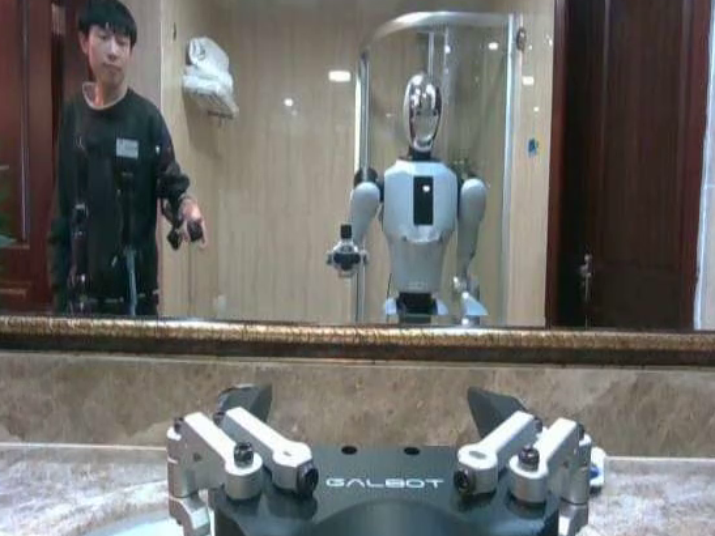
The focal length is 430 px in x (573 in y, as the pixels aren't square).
farther of the spot at pixel (370, 13) and the spot at pixel (590, 279) ... the spot at pixel (370, 13)
nearest pick (the spot at pixel (98, 205), the spot at pixel (310, 64)) ... the spot at pixel (98, 205)
3D distance between the spot at pixel (701, 442) and the spot at pixel (370, 13) ... 2.7 m
